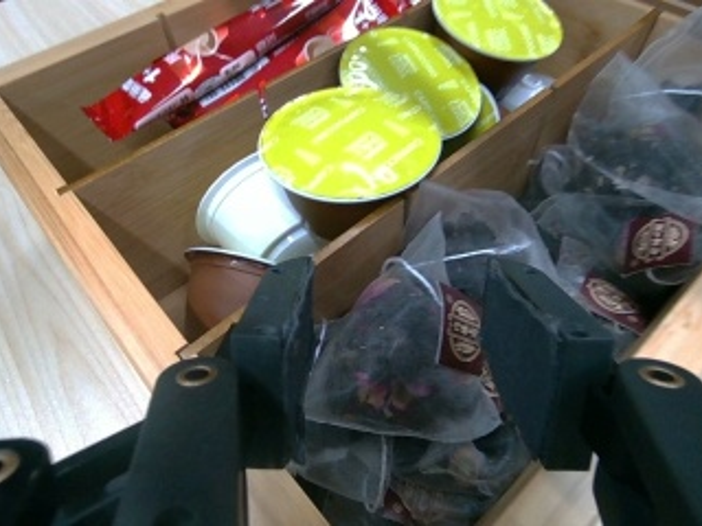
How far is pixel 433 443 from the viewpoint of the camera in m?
0.12

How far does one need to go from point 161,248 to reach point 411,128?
98 mm

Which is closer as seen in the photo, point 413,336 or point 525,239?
point 413,336

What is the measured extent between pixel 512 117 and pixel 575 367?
104mm

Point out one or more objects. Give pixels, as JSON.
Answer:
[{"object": "clear mesh tea bag", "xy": [391, 356]}]

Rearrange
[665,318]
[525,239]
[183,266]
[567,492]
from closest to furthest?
[567,492] → [665,318] → [525,239] → [183,266]

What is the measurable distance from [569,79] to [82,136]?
189 mm

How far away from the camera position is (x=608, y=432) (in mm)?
64

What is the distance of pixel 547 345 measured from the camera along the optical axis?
0.07 meters

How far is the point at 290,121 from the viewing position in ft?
0.47

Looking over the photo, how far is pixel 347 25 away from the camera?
186 mm

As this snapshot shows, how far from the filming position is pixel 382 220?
12.9 cm

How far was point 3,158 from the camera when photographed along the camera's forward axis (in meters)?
0.15

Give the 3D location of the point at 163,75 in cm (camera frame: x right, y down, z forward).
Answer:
(-6.5, -6.5, 16.6)

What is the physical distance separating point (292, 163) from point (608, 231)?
105mm

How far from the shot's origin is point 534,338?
0.239 feet

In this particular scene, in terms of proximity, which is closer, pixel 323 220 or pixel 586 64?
pixel 323 220

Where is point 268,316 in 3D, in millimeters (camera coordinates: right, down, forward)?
(-13, 8, 75)
